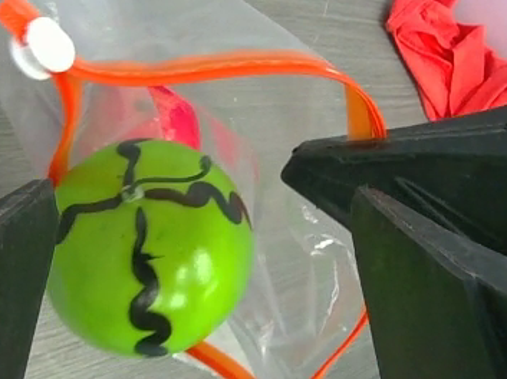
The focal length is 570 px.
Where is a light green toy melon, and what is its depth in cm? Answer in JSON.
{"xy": [151, 264], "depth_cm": 18.4}
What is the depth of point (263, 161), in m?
0.495
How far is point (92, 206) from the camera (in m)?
0.195
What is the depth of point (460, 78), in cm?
66.6
